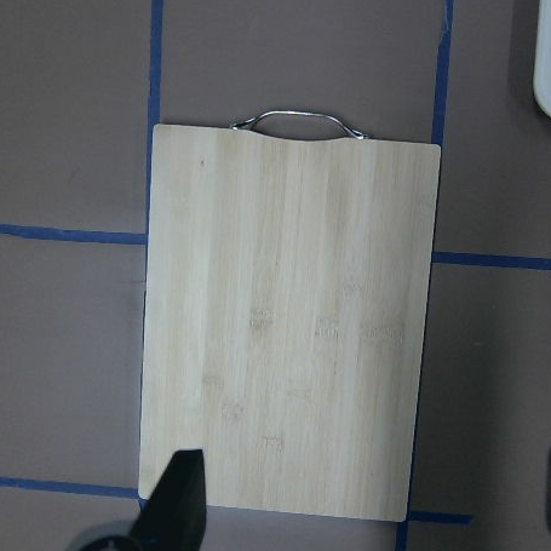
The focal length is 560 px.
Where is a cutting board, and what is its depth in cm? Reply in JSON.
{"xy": [291, 248], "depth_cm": 48.2}
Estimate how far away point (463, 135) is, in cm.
47.4
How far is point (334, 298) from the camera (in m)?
0.48
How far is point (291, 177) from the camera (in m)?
0.48
